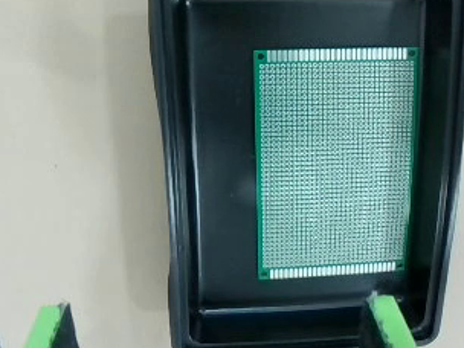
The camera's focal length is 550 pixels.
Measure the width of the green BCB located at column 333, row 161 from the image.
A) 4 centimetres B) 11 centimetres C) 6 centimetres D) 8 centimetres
D
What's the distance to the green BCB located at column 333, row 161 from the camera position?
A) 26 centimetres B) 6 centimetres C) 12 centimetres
A
